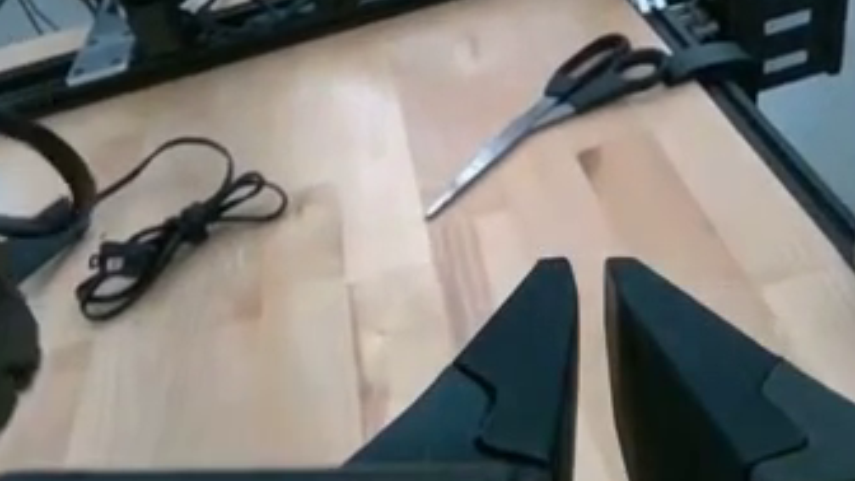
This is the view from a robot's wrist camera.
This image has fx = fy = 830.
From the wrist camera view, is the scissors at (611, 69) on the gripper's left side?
no
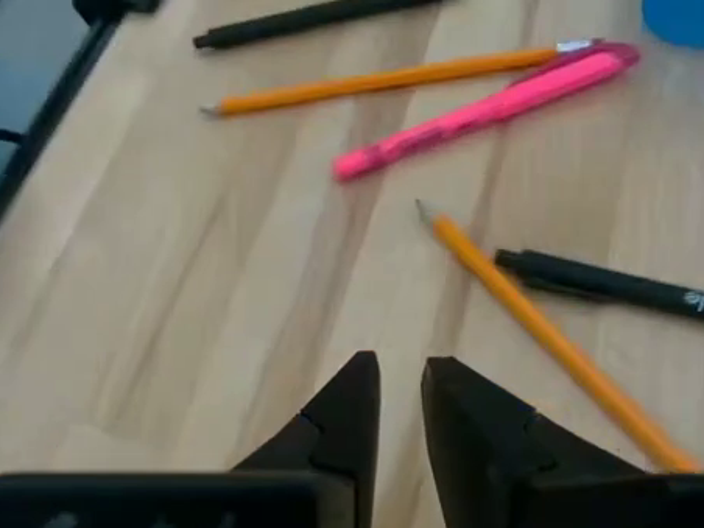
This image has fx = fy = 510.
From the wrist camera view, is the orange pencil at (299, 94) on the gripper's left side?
yes
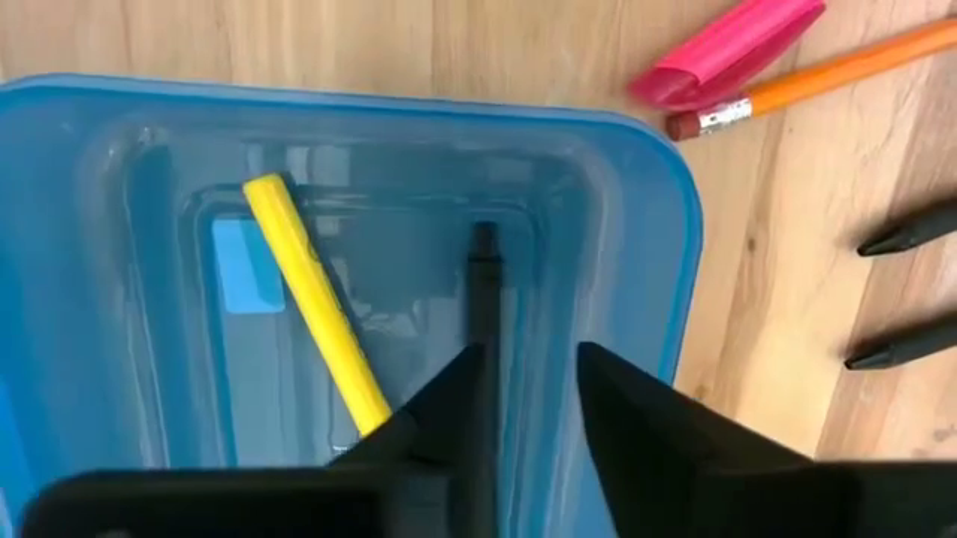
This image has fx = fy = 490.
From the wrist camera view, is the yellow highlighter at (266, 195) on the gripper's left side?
yes
